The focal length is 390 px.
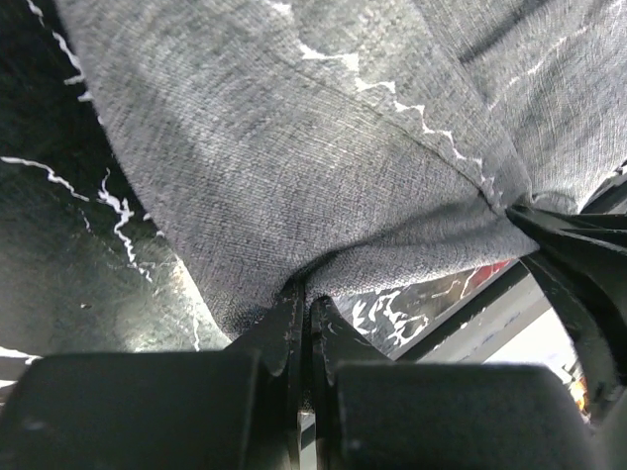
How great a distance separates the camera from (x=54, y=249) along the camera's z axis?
0.103m

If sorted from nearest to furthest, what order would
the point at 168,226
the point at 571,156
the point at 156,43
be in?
the point at 156,43, the point at 168,226, the point at 571,156

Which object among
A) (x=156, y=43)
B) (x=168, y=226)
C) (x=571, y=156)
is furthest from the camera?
(x=571, y=156)

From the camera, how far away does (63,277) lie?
10.8cm

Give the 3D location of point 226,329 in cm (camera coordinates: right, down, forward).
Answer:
(-3.2, 3.5, 14.3)

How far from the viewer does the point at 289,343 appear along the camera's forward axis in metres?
0.083

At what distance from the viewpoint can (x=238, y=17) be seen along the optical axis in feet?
0.302

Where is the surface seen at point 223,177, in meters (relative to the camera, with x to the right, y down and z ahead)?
(-0.026, -0.017, 0.113)

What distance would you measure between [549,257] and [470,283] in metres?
0.089

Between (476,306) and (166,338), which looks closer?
(166,338)

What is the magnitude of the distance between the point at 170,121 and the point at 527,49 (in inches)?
5.51

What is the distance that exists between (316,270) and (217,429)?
4.36 inches

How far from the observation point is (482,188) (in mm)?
181

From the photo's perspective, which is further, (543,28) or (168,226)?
(543,28)

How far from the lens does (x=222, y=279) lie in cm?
13.1

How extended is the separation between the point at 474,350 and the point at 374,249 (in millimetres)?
260

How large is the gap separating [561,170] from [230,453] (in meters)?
0.223

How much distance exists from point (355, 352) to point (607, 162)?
20.2 centimetres

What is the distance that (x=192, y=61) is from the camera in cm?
9.4

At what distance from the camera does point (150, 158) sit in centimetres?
10.1

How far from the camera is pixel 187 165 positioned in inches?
4.19

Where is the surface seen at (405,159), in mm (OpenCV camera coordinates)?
(36, -29, 149)

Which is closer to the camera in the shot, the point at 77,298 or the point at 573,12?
the point at 77,298
